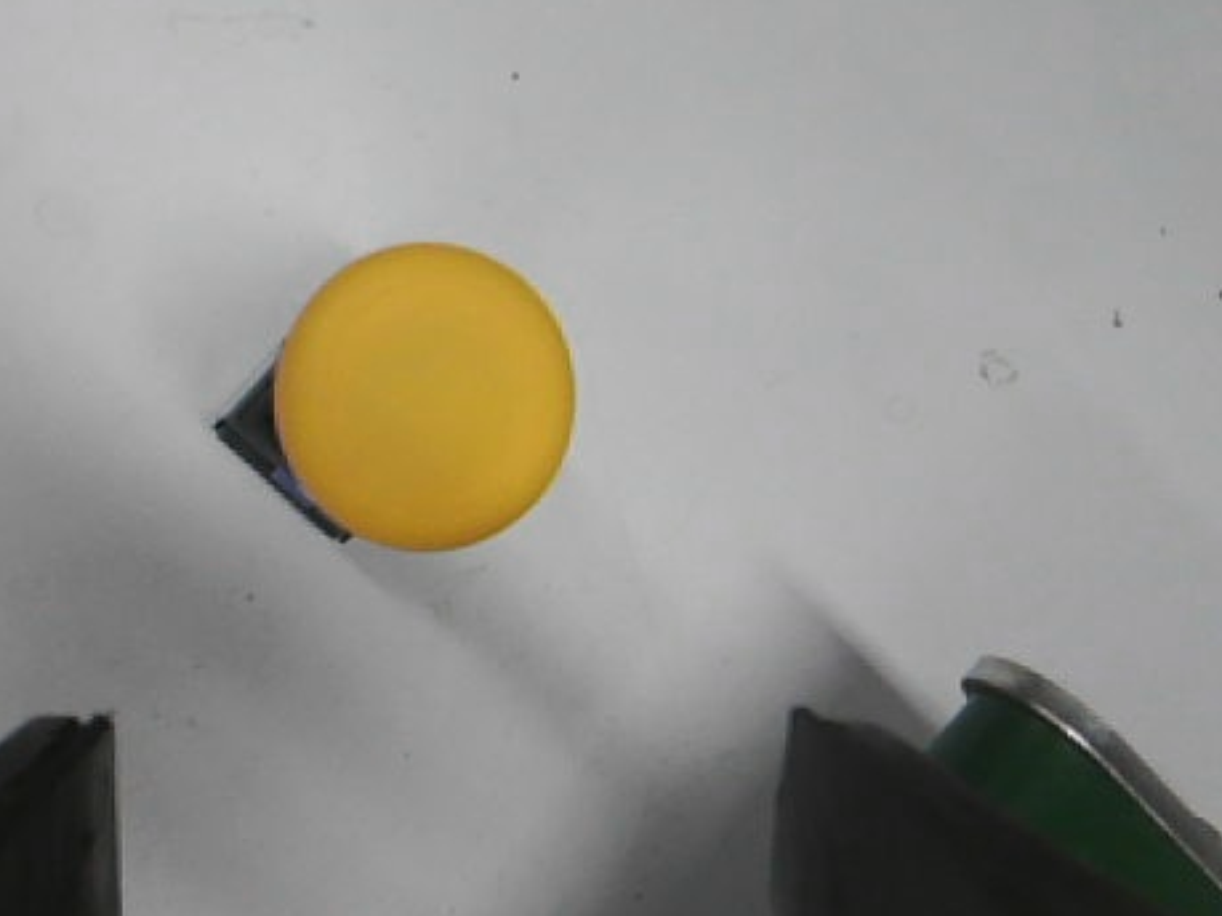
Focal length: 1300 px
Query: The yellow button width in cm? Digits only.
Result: 3.8
